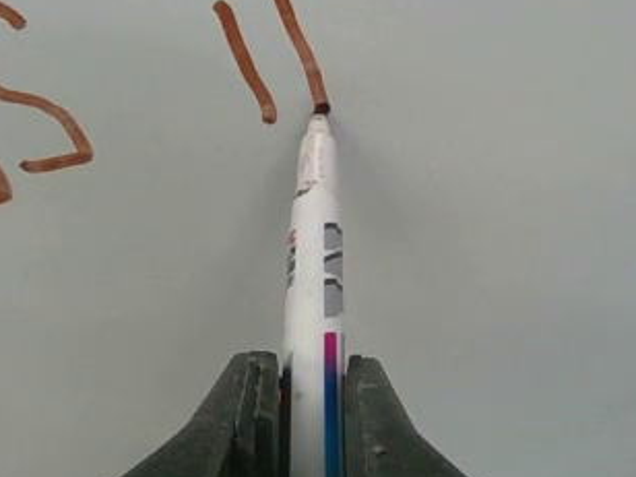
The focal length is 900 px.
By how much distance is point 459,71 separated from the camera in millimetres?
202

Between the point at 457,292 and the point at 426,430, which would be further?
the point at 426,430

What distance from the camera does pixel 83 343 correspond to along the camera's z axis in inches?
8.84

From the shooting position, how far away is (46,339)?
22.2 cm

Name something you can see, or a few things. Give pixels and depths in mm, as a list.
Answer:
- marker (314, 205): 170 mm

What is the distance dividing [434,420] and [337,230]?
0.11 metres

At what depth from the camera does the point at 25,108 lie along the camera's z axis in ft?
0.63

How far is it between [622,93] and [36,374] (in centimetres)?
16.0

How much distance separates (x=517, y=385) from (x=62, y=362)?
0.410 feet

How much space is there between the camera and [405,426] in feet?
0.36

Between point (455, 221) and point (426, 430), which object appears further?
point (426, 430)

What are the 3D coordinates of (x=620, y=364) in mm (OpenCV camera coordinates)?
(88, 37, 256)

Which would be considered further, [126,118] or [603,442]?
[603,442]

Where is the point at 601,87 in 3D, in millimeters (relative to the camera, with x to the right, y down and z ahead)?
(67, -35, 209)

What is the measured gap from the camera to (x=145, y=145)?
20.0cm

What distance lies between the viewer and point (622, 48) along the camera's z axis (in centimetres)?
20.5

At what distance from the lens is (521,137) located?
0.21 metres

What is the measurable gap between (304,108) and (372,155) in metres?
0.02
